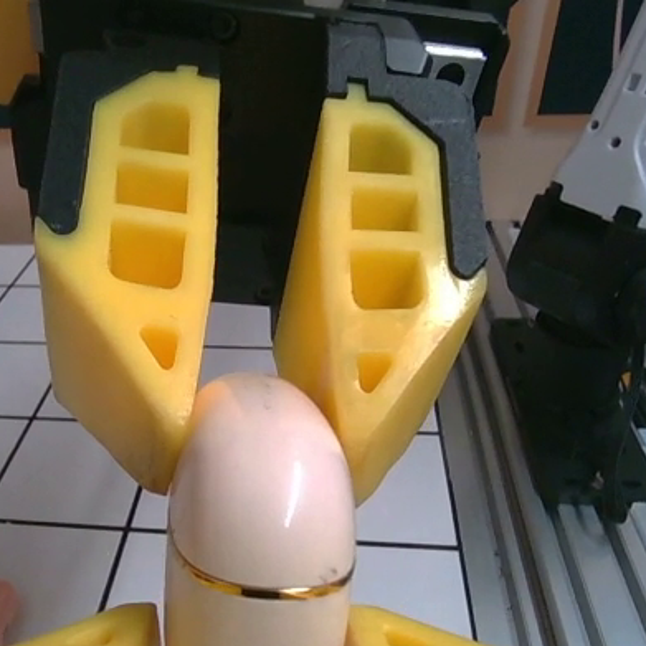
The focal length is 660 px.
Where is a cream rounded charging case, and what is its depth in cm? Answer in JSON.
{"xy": [261, 503], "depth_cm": 7.3}
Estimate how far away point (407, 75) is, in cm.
11.4
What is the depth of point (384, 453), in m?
0.096
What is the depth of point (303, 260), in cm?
11.1
